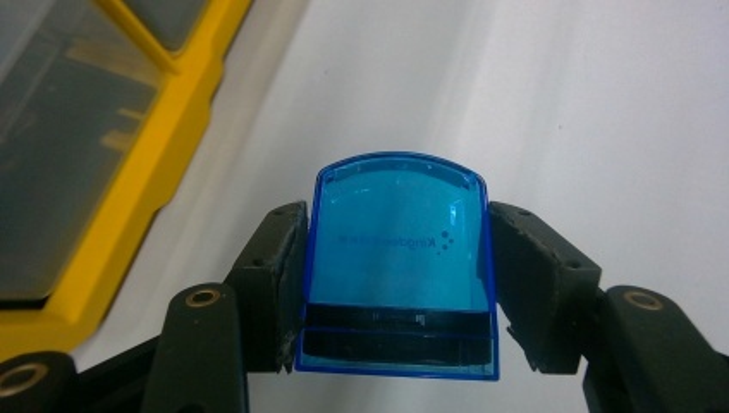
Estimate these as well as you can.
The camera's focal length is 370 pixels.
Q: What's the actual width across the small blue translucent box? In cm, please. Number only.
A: 4.2
